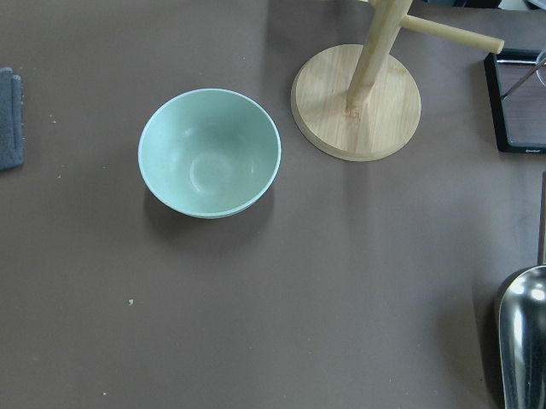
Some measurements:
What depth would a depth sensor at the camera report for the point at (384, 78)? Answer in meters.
0.457 m.
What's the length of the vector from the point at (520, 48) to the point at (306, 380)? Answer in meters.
0.472 m.
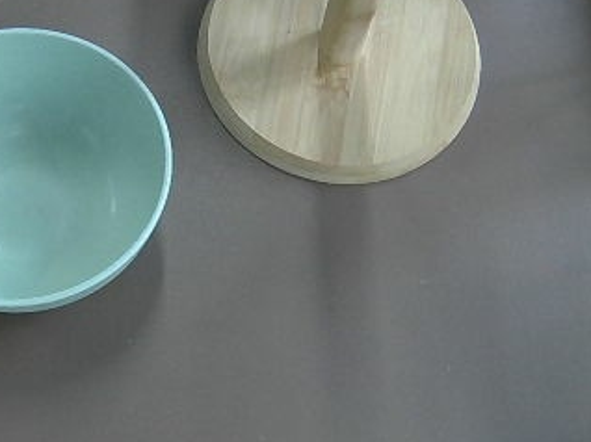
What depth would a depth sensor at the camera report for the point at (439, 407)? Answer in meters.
0.405 m.
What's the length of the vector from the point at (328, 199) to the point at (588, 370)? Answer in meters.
0.150 m.
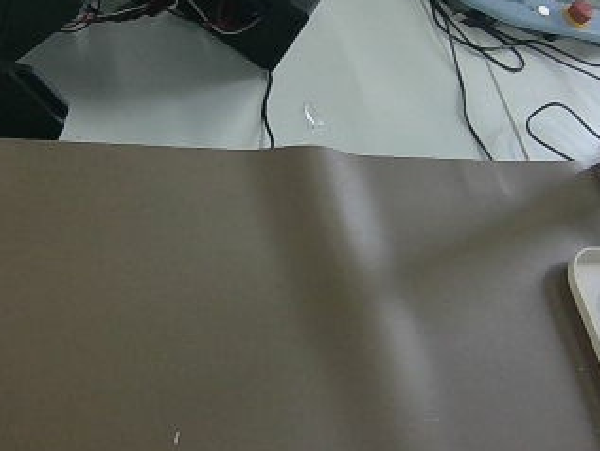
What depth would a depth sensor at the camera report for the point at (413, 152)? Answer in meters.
0.890 m.
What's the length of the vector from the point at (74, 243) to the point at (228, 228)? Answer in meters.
0.111 m.
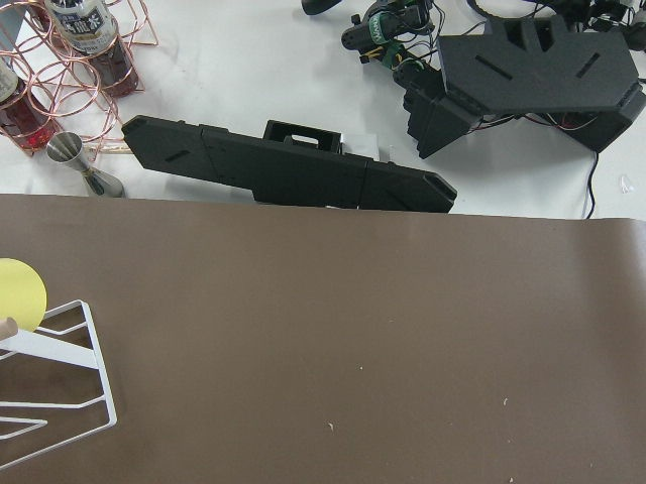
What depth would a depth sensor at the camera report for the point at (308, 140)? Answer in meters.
0.626 m.
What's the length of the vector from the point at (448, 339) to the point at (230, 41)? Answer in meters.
0.560 m.
